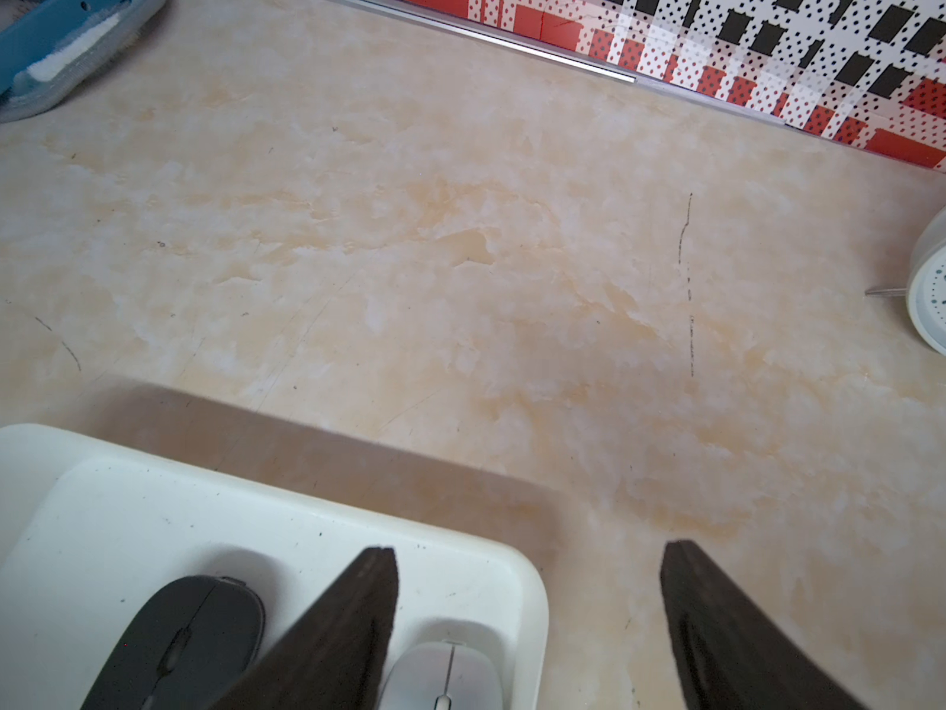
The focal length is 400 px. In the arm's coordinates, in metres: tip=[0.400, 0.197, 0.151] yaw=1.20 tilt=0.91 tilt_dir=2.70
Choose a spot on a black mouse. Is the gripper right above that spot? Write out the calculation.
Black mouse: at (187, 646)
Where the gripper would land: (500, 564)
Offset right in the picture: about -0.133 m
Offset up in the picture: about -0.030 m
Picture right, in the arm's axes = (cos(yaw), sin(yaw)) = (cos(1.20), sin(1.20)) = (0.362, 0.932)
Picture up, in the arm's axes = (-sin(yaw), cos(yaw)) = (-0.932, 0.362)
Move = offset right * picture right + offset up * picture up = -0.133 * (0.362, 0.932) + (-0.030) * (-0.932, 0.362) = (-0.020, -0.135) m
New position = tip + move = (0.400, 0.197) + (-0.020, -0.135) = (0.380, 0.062) m
Length of the move = sqrt((-0.020)^2 + (-0.135)^2) = 0.136 m
Lined up (within 0.02 m)? 0.136 >= 0.02, so no
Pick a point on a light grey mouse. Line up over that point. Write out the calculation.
Light grey mouse: at (444, 676)
Where the gripper would land: (500, 564)
Offset right in the picture: about -0.025 m
Offset up in the picture: about -0.042 m
Picture right, in the arm's axes = (cos(yaw), sin(yaw)) = (cos(1.20), sin(1.20)) = (0.362, 0.932)
Picture up, in the arm's axes = (-sin(yaw), cos(yaw)) = (-0.932, 0.362)
Move = offset right * picture right + offset up * picture up = -0.025 * (0.362, 0.932) + (-0.042) * (-0.932, 0.362) = (0.030, -0.039) m
New position = tip + move = (0.400, 0.197) + (0.030, -0.039) = (0.430, 0.158) m
Length of the move = sqrt(0.030^2 + (-0.039)^2) = 0.049 m
Already lined up (within 0.02 m)? 0.049 >= 0.02, so no
